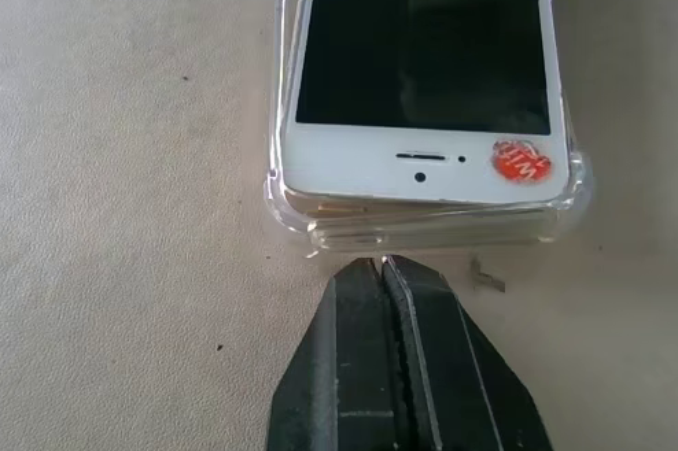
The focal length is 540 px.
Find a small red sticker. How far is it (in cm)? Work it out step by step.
Location: (522, 161)
Edge pixels: (493, 163), (551, 163)
Apparent span = 551 - 493 = 58 px
Physical span ~ 1.1 cm
Distance = focal length * physical span / apparent span = 540 * 1.1 / 58 = 10.2 cm
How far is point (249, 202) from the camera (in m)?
0.12
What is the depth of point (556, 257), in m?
0.11
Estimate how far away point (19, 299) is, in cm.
10.8
